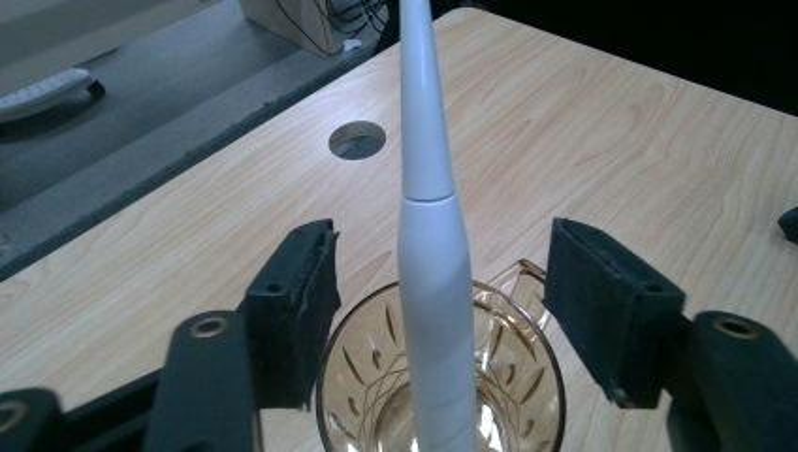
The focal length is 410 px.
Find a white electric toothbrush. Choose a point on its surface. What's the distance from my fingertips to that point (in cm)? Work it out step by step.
Where the fingertips would meet: pixel (434, 253), depth ≈ 11.4 cm
White electric toothbrush: pixel (433, 242), depth ≈ 11.7 cm
Ahead = object depth - fingertip depth = 11.7 - 11.4 = 0.3 cm
Right of the fingertips ≈ 0.0 cm
Down from the fingertips ≈ -0.3 cm
Straight-line distance = sqrt(ahead^2 + right^2 + down^2) = sqrt(0.3^2 + 0.0^2 + (-0.3)^2) = 0.4 cm
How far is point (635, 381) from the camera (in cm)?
7.3
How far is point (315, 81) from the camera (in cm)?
145.2
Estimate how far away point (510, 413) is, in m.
0.173
